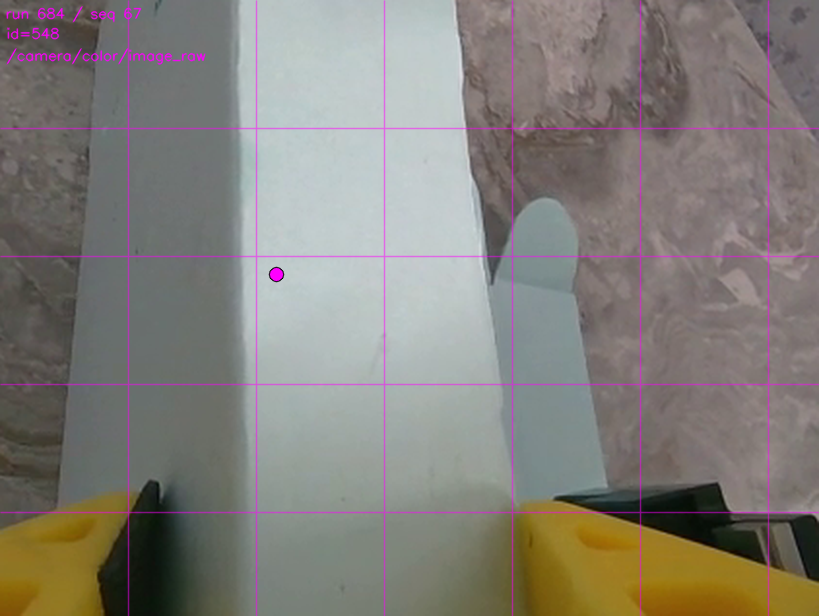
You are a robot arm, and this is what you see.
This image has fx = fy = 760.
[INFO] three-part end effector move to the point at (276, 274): 0.006 m left, 0.034 m up, 0.005 m forward.
